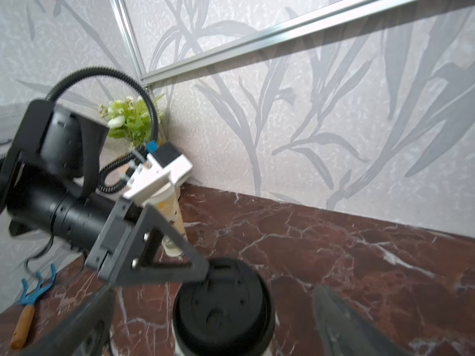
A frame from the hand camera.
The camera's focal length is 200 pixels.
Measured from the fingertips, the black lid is 3.3 in away.
